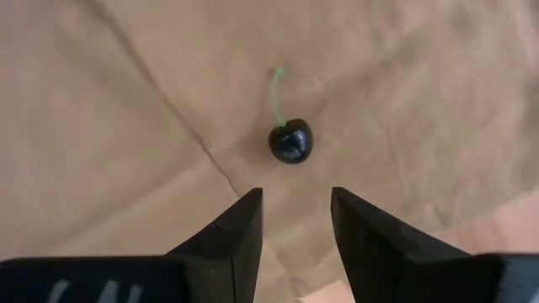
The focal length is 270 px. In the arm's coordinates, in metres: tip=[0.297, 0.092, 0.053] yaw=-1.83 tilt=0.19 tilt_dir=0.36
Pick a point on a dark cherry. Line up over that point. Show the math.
Dark cherry: pixel (290, 140)
Going straight down, the gripper lands at: (303, 161)
Error right in the picture ~ -0.007 m
Error up in the picture ~ 0.016 m
Picture right, in the arm's axes = (cos(yaw), sin(yaw)) = (cos(-1.83), sin(-1.83)) = (-0.256, -0.967)
Picture up, in the arm's axes = (-sin(yaw), cos(yaw)) = (0.967, -0.256)
Move = error right * picture right + error up * picture up = -0.007 * (-0.256, -0.967) + 0.016 * (0.967, -0.256) = (0.017, 0.003) m
New position = tip + move = (0.297, 0.092) + (0.017, 0.003) = (0.314, 0.095) m
Length of the move = sqrt(0.017**2 + 0.003**2) = 0.017 m
Lined up already (within 0.02 m)? 0.017 < 0.02, so yes
